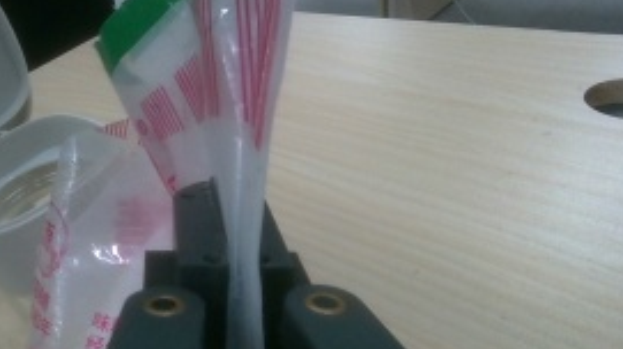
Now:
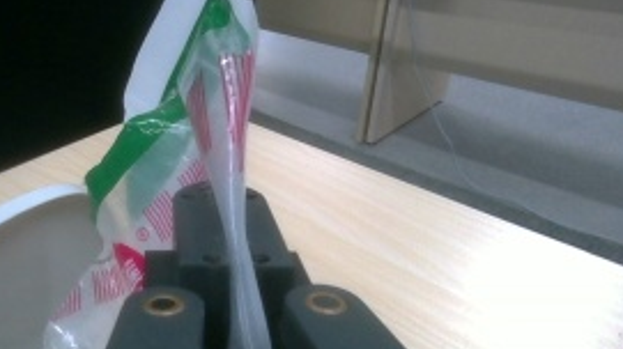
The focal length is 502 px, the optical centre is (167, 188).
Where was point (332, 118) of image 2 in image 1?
hidden
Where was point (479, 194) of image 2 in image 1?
hidden
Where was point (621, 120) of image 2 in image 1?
out of view
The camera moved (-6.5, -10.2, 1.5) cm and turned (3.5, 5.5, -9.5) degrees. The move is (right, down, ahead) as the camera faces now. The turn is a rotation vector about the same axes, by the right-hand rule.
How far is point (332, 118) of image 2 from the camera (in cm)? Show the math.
In image 1: hidden, so can't triangulate
Depth ~ 206.6 cm
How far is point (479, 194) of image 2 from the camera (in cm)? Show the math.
In image 1: hidden, so can't triangulate
Depth ~ 155.9 cm
